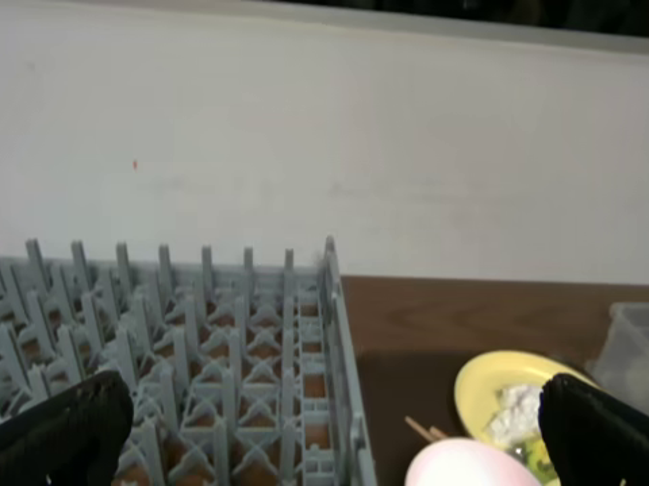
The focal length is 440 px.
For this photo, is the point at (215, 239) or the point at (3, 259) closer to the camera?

The point at (3, 259).

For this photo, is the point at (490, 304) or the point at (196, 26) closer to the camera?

The point at (196, 26).

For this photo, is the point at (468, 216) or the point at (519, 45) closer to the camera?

The point at (519, 45).

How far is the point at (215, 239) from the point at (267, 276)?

96 millimeters.

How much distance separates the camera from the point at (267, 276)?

635 millimeters.

